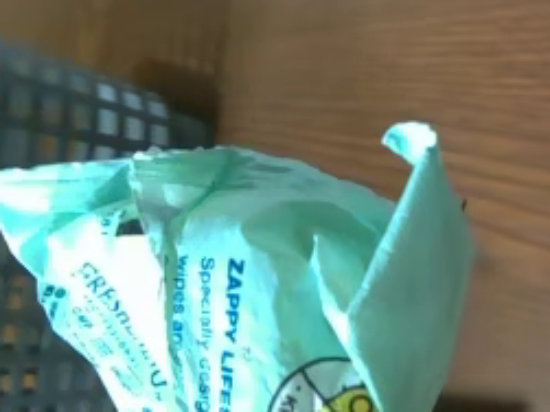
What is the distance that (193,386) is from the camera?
0.236ft

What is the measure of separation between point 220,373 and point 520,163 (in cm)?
30.2

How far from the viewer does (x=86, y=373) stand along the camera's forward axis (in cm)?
58.1

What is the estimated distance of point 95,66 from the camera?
0.881 m

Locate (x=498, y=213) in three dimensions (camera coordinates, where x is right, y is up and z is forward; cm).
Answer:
(11.0, -0.4, 35.1)

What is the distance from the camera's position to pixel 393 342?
0.075m

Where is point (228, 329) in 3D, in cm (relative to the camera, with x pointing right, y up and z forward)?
(-0.5, -1.3, 7.1)

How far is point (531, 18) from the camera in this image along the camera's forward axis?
1.151ft

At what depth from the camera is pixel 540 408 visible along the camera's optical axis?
31.6 cm

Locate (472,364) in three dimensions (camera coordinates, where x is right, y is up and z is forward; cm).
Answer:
(9.8, -7.9, 35.1)

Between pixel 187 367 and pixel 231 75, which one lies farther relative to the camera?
pixel 231 75

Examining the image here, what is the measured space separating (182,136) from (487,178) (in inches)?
11.65

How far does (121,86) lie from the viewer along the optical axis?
570mm

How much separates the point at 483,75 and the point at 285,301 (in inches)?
12.89

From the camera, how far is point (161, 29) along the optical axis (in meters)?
0.729

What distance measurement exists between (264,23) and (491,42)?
0.766ft

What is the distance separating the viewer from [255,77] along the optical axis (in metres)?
0.562

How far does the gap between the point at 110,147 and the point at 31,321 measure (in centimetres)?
14.5

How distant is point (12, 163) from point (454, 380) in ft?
1.084
